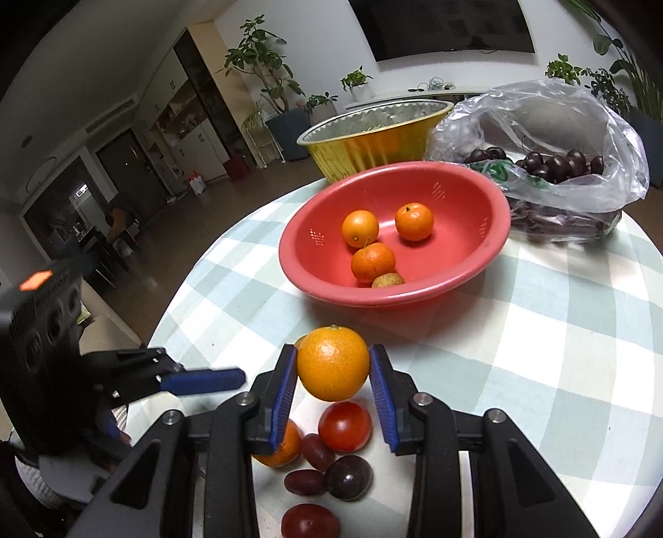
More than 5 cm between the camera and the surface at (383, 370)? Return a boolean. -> True
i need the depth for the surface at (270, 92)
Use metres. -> 1.912
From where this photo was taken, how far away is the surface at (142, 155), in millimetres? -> 3681
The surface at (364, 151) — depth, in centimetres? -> 27.1
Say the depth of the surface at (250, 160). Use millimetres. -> 2879
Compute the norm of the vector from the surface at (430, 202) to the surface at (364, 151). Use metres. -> 0.100
